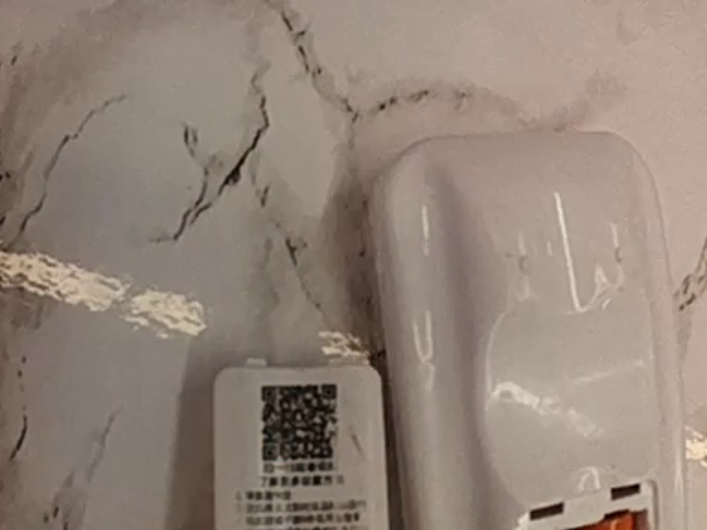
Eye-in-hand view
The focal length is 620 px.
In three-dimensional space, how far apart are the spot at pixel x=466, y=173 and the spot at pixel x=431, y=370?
Close to 0.028m.
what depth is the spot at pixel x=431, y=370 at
0.086m or so.
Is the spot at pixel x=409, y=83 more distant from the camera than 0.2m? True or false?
false
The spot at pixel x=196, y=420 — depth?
Its depth is about 0.096m.
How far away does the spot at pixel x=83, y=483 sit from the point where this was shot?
Approximately 0.092m.
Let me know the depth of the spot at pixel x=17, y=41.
Somewhere near 0.100m.
